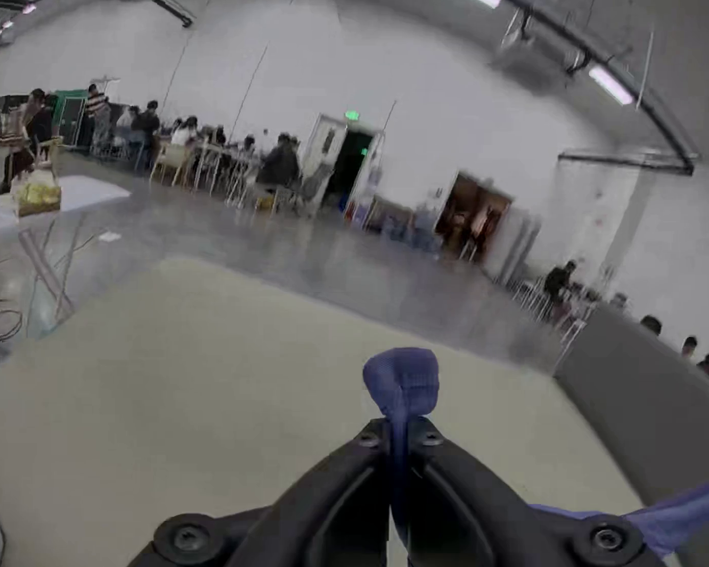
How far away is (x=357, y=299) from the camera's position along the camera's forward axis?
110.28 inches

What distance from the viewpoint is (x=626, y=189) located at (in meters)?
5.013

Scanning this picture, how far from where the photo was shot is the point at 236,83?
5701mm

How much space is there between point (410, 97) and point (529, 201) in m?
3.980

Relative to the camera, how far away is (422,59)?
5.366 meters

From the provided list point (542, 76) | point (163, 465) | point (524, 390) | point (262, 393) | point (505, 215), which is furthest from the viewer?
point (505, 215)

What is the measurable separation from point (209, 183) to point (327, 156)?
282.0 centimetres

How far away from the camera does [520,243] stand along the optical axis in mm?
5807

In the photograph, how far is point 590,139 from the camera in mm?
5472

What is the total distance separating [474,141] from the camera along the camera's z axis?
6.013m

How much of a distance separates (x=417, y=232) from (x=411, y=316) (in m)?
3.669

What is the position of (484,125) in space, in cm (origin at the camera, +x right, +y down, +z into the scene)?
(298.3, -386.0, 584.4)

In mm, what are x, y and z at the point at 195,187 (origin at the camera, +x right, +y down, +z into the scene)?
(-2800, -1666, 4475)

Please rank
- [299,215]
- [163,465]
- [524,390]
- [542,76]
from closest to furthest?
[163,465] < [524,390] < [542,76] < [299,215]

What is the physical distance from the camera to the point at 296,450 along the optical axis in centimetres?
55.0

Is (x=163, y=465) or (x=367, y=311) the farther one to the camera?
(x=367, y=311)

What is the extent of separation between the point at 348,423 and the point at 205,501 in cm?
39.3

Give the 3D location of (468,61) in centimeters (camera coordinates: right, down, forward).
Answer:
(249.5, -536.7, 525.8)

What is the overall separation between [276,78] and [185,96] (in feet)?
8.313

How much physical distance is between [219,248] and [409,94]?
5.608 metres

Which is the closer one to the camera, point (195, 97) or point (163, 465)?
point (163, 465)

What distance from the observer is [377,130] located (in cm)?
606.4

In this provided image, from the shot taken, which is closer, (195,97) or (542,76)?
(542,76)
